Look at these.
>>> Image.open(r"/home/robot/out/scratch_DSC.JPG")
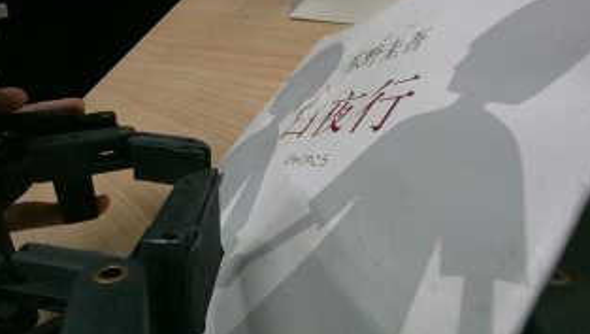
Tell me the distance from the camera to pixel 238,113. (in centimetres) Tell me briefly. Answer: About 27.7 cm.
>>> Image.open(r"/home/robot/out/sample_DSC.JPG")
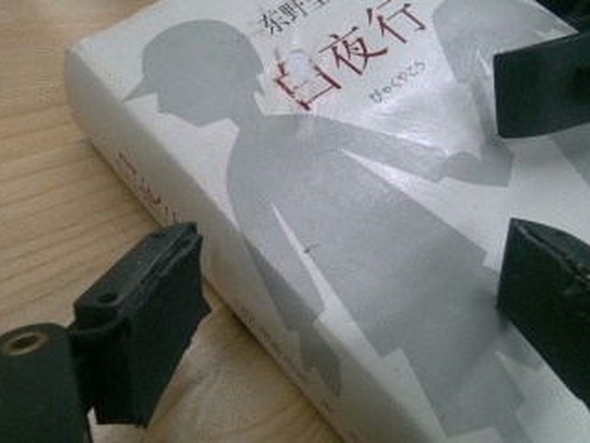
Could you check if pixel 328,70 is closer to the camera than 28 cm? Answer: Yep
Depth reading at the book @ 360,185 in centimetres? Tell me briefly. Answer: Close to 10.3 cm.
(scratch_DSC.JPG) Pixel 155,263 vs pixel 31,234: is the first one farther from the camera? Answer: Nope
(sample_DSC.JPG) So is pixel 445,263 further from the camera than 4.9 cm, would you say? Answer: Yep
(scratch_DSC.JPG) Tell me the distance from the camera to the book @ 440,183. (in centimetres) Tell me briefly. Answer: About 8.3 cm from the camera.
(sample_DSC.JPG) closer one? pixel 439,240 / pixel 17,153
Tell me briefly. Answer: Pixel 439,240 is closer to the camera.
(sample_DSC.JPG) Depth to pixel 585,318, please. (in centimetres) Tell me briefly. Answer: It's about 6.6 cm away.
